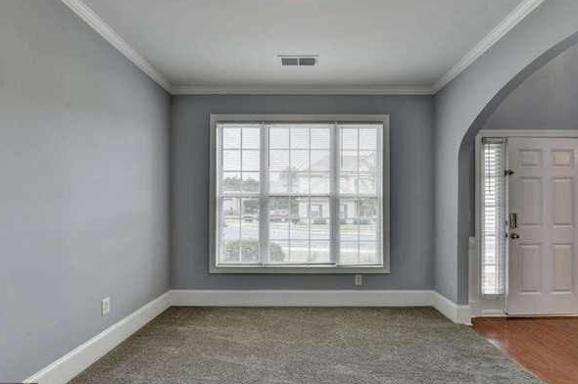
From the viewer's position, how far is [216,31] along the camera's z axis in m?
2.84

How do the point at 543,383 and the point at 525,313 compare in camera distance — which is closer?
the point at 543,383

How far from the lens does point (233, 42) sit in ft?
9.95

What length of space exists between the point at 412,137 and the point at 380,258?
5.03 ft

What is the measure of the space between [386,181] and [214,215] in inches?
84.6

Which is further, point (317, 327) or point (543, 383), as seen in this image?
point (317, 327)

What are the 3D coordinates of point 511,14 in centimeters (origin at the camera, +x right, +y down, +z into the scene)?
(164, -131, 254)

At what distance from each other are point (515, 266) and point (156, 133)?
4.32 meters

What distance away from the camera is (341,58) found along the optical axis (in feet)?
11.0

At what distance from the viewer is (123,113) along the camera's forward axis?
3172 millimetres

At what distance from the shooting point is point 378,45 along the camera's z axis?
3.08m

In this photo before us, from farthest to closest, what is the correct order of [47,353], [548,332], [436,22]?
[548,332] → [436,22] → [47,353]

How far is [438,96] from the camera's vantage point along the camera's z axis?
412cm

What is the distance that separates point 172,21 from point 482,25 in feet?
7.98

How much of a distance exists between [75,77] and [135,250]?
5.39ft

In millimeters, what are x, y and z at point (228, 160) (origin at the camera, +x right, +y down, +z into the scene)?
(-742, -391, 4239)

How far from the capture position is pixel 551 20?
222cm

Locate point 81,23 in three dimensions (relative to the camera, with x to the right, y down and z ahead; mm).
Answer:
(-1541, -1256, 2570)

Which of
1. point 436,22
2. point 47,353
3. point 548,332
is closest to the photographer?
point 47,353

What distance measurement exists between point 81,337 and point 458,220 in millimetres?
3569

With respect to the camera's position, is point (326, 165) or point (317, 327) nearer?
point (317, 327)

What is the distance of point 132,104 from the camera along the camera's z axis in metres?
3.32

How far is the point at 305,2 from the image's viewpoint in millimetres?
2428
